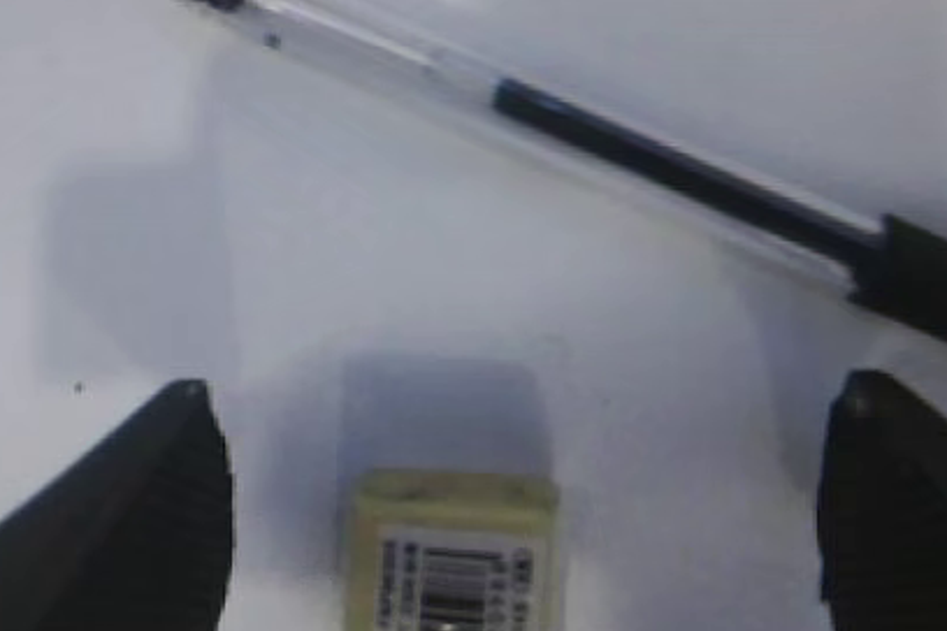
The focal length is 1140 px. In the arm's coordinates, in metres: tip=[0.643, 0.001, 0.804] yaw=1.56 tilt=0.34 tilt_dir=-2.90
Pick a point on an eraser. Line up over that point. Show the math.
Eraser: at (449, 618)
Going straight down, the gripper lands at: (520, 385)
Offset right in the picture ≈ -0.006 m
Offset up in the picture ≈ -0.020 m
Picture right, in the arm's axes = (cos(yaw), sin(yaw)) = (cos(1.56), sin(1.56)) = (0.011, 1.000)
Picture up, in the arm's axes = (-sin(yaw), cos(yaw)) = (-1.000, 0.011)
Move = offset right * picture right + offset up * picture up = -0.006 * (0.011, 1.000) + (-0.020) * (-1.000, 0.011) = (0.020, -0.006) m
Goal = tip + move = (0.643, 0.001) + (0.020, -0.006) = (0.663, -0.005) m
Length of the move = sqrt(0.020^2 + (-0.006)^2) = 0.021 m
Lined up before the move (within 0.02 m)? 0.021 >= 0.02, so no
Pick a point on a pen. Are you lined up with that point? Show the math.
Pen: at (709, 179)
Going straight down, the gripper lands at: (520, 385)
Offset right in the picture ≈ 0.021 m
Offset up in the picture ≈ 0.024 m
Picture right, in the arm's axes = (cos(yaw), sin(yaw)) = (cos(1.56), sin(1.56)) = (0.011, 1.000)
Picture up, in the arm's axes = (-sin(yaw), cos(yaw)) = (-1.000, 0.011)
Move = offset right * picture right + offset up * picture up = 0.021 * (0.011, 1.000) + 0.024 * (-1.000, 0.011) = (-0.024, 0.021) m
Goal = tip + move = (0.643, 0.001) + (-0.024, 0.021) = (0.619, 0.022) m
Length of the move = sqrt((-0.024)^2 + 0.021^2) = 0.032 m
Lined up (within 0.02 m)? 0.032 >= 0.02, so no
